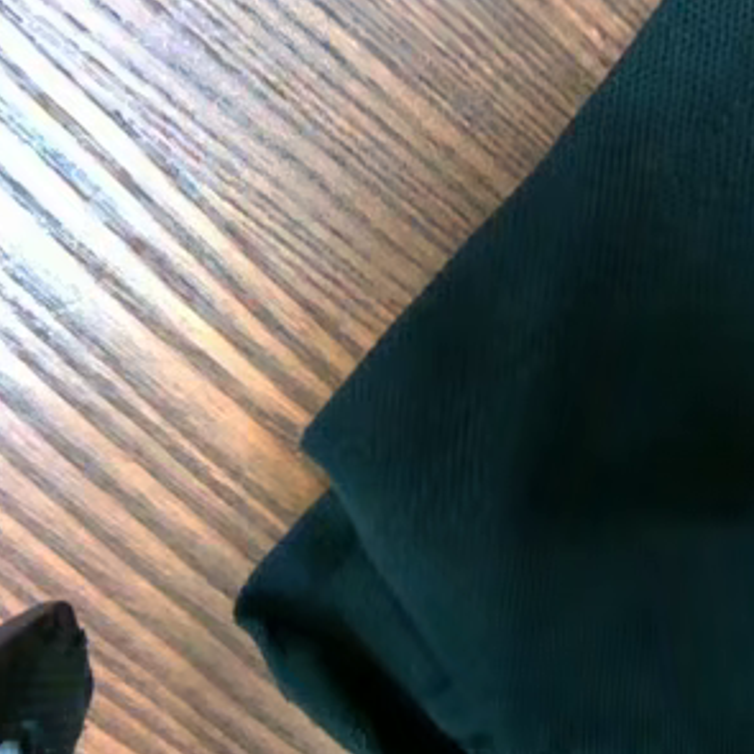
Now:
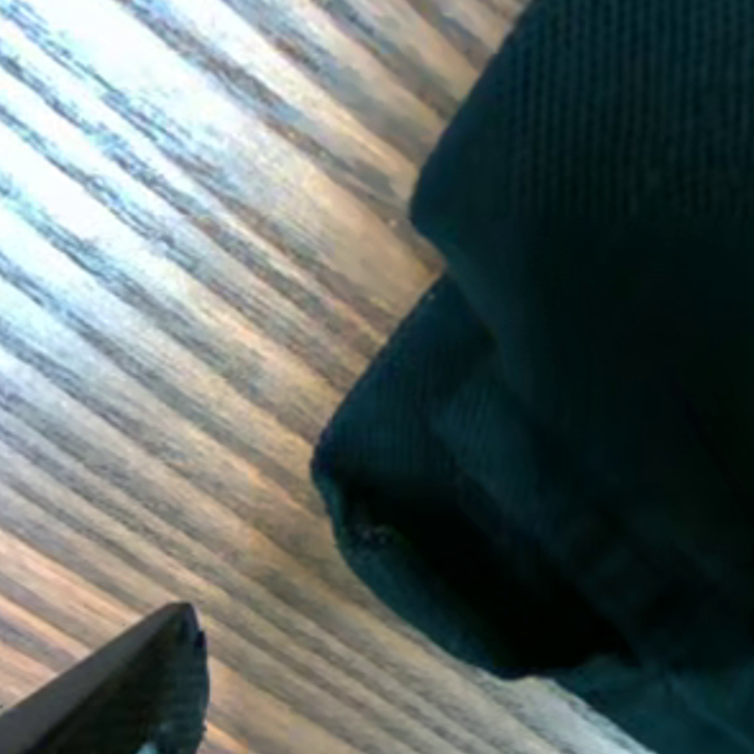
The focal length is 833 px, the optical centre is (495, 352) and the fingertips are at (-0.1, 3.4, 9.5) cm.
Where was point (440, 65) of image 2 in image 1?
[335, 360]
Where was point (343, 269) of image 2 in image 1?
[261, 481]
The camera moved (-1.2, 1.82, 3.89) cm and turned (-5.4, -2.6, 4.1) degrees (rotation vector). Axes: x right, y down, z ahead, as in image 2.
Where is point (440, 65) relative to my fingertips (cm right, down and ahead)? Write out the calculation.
Match in image 1: (335, 360)
Lens distortion: small
Corrected for the turn = (335, 360) rotated by (5.4, 2.6, -4.1) degrees = (372, 292)
Shift in y = 292 − 65 = 227 px
Pixels from centre = 292 − 352 = -60 px
Depth = (focal length × move down − pixels from centre × move ahead) / shift = (833 × 1.82 − (-60) × 3.89) / 227 = (1516.06 − (-233.4)) / 227 = 1749.46 / 227 = 7.7 cm
Right of the camera = (x − centre x) × depth / focal length = (440 − 495) × 7.7 / 833 = -0.5 cm
Down from the camera = (y − centre y) × depth / focal length = (65 − 352) × 7.7 / 833 = -2.7 cm
From the fingertips = (right, down, depth) − fingertips = (-0.5, -2.7, 7.7) − (-0.1, 3.4, 9.5) = (-0.4, -6.1, -1.8) cm
Between the fingers? no
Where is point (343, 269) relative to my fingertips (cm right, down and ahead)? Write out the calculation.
Match in image 1: (261, 481)
Lens distortion: small
Corrected for the turn = (261, 481) rotated by (5.4, 2.6, -4.1) degrees = (310, 415)
Shift in y = 415 − 269 = 146 px
Pixels from centre = 415 − 352 = 63 px
Depth = (focal length × move down − pixels from centre × move ahead) / shift = (833 × 1.82 − 63 × 3.89) / 146 = (1516.06 − 245.07) / 146 = 1270.99 / 146 = 8.7 cm
Right of the camera = (x − centre x) × depth / focal length = (343 − 495) × 8.7 / 833 = -1.6 cm
Down from the camera = (y − centre y) × depth / focal length = (269 − 352) × 8.7 / 833 = -0.9 cm
From the fingertips = (right, down, depth) − fingertips = (-1.6, -0.9, 8.7) − (-0.1, 3.4, 9.5) = (-1.5, -4.3, -0.8) cm
Between the fingers? no
